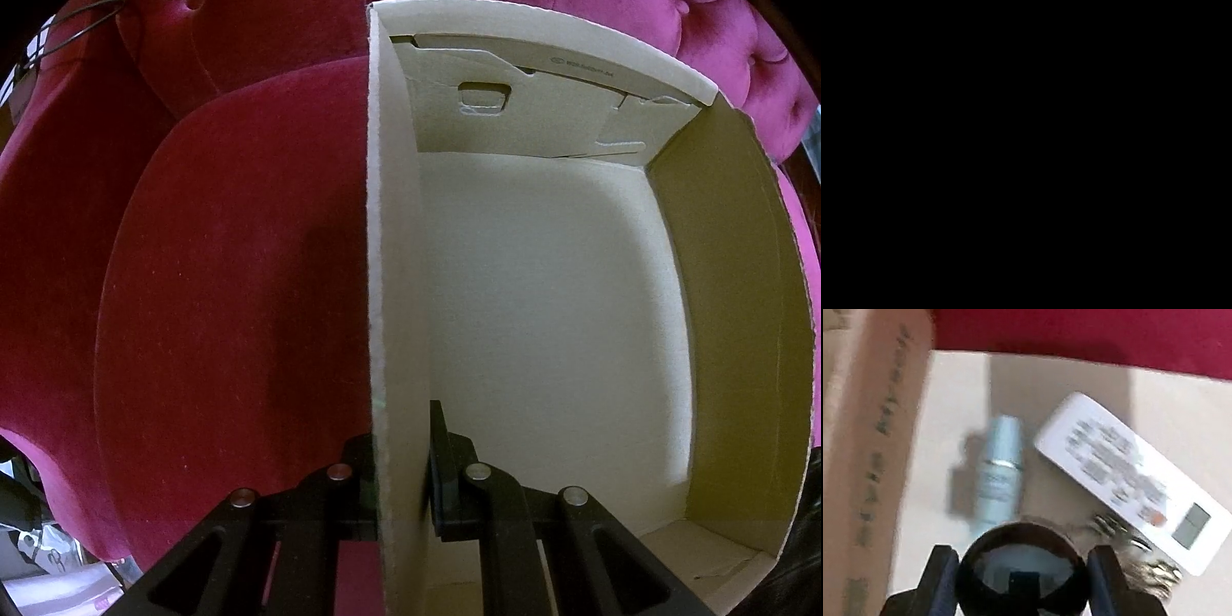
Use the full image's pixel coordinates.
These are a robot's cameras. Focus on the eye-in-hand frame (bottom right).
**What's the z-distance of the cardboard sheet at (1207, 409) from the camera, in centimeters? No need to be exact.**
That's 27 centimeters.

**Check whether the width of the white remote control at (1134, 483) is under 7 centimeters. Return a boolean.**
true

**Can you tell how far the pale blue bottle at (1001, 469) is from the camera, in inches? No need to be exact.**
The depth is 10 inches.

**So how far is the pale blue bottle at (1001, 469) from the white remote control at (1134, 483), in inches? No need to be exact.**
Roughly 3 inches in a straight line.

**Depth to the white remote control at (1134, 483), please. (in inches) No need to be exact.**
It's roughly 10 inches from the lens.

